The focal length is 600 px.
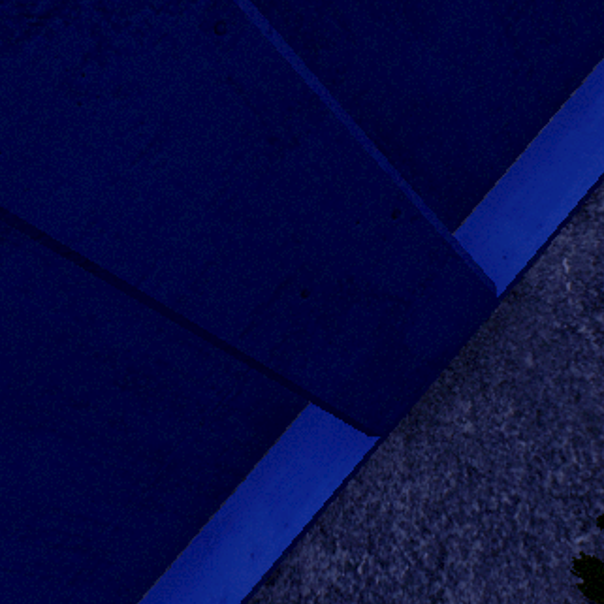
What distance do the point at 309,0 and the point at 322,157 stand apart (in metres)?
0.73

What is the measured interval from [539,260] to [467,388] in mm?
747

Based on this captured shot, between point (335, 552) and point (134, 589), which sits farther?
point (134, 589)

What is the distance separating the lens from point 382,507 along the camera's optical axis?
2.98 meters

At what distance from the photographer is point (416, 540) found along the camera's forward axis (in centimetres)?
280

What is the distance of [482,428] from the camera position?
111 inches

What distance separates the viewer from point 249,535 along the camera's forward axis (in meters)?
3.35

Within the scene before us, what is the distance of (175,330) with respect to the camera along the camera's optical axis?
2837 mm

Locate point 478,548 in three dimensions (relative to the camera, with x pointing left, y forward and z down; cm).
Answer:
(-74, 261, 100)

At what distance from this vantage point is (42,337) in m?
2.56

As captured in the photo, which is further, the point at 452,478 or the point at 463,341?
the point at 463,341

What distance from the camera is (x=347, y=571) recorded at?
9.69 ft

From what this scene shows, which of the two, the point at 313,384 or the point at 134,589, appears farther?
the point at 134,589

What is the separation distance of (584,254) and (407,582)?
1.70m

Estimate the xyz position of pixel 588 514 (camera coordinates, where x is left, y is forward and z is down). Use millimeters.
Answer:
(-1113, 2400, 807)

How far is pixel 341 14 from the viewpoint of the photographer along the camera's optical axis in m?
2.42

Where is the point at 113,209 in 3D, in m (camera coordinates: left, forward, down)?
(0.59, 1.90, -0.30)

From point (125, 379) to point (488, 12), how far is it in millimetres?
2446

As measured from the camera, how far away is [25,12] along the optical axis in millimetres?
1524

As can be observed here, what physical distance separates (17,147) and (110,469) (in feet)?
6.04

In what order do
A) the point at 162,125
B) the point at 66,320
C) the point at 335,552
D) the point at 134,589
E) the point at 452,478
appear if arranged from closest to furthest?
the point at 162,125
the point at 66,320
the point at 452,478
the point at 335,552
the point at 134,589

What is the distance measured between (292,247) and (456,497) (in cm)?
137

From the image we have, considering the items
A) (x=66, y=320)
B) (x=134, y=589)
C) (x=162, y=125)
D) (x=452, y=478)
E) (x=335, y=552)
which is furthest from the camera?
(x=134, y=589)
